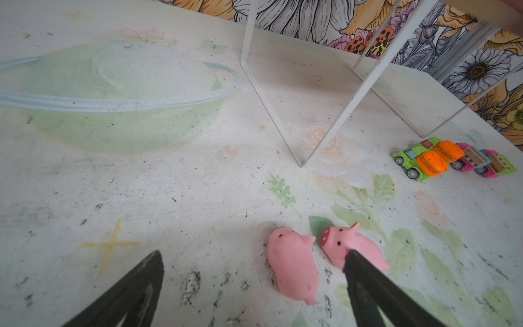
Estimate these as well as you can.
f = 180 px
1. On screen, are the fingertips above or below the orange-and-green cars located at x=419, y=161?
below
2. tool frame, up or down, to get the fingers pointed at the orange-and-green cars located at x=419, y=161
down
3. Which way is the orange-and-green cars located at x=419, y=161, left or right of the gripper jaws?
right
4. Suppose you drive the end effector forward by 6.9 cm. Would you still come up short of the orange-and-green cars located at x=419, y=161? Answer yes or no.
yes
